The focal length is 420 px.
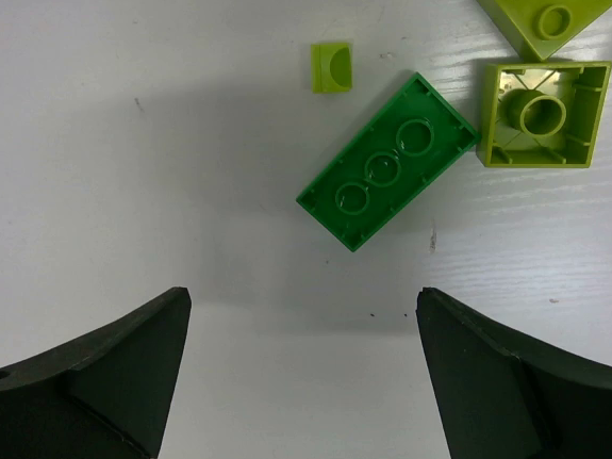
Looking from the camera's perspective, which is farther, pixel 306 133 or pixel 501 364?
pixel 306 133

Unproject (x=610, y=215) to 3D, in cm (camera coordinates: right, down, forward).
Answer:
(11.6, -0.5, 15.7)

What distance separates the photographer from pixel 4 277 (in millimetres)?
225

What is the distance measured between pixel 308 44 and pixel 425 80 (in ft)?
0.149

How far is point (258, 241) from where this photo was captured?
0.620 feet

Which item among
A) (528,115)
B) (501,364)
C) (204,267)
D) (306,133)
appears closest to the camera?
(501,364)

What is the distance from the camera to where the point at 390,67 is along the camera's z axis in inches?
5.99

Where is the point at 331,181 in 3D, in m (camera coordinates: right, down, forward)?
(0.010, -0.019, 0.165)

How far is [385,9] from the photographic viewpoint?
14.5 cm

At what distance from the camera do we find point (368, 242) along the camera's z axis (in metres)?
0.180

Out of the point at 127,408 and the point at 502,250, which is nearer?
the point at 127,408

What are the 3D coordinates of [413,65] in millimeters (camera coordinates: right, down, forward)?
(39, -59, 150)

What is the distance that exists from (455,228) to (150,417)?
12.9 centimetres

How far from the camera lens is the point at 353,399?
0.700 ft

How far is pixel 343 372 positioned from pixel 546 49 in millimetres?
160

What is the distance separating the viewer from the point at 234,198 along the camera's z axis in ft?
0.601

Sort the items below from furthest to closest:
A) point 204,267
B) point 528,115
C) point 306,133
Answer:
point 204,267
point 306,133
point 528,115

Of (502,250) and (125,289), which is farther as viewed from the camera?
(125,289)

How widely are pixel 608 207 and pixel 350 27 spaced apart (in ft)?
0.386

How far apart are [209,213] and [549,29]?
0.143 m

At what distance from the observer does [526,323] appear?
180mm

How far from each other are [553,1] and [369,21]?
5.7 cm

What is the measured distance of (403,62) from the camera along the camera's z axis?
5.93 inches
